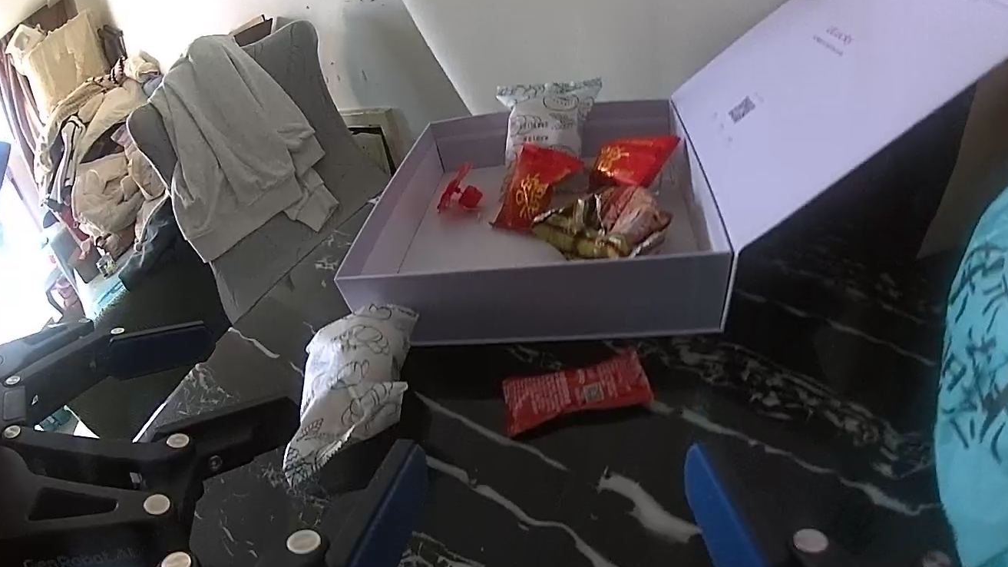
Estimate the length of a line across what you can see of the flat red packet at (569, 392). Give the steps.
Real size ≈ 7.6 cm
Opposite edges: (505, 408), (646, 374)
Apparent size = √((646 - 505)² + (408 - 374)²) = 145 px
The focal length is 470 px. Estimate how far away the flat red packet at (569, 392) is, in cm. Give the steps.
Depth = focal length · real size / apparent size = 470 · 7.6 / 145 = 24.6 cm
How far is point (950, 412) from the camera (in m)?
0.15
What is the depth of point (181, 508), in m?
0.08
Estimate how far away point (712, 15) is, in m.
0.33
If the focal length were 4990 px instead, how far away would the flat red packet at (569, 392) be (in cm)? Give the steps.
Depth = focal length · real size / apparent size = 4990 · 7.6 / 145 = 261.5 cm
